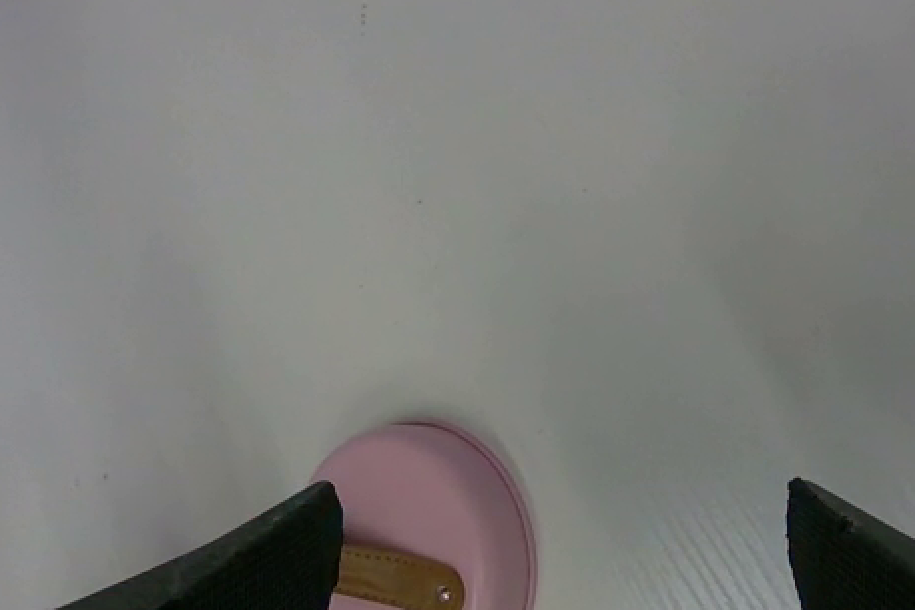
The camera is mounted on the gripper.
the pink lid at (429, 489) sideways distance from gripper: left: 47 millimeters
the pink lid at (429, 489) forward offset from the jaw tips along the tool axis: 72 millimeters
